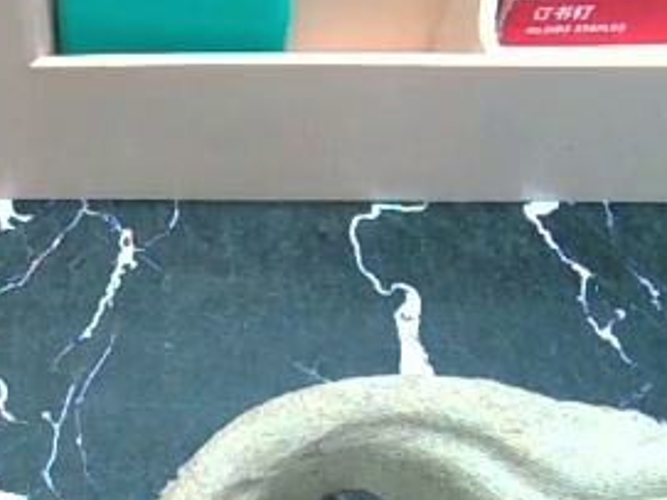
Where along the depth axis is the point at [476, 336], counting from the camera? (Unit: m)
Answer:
0.224 meters
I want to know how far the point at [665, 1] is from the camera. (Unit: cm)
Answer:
22.4 centimeters
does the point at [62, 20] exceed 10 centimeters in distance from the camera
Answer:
yes
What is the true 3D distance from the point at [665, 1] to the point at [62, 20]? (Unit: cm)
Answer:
11.2 centimeters
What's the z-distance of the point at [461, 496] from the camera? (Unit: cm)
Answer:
13.6 centimeters
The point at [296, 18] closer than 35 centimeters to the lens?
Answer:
yes
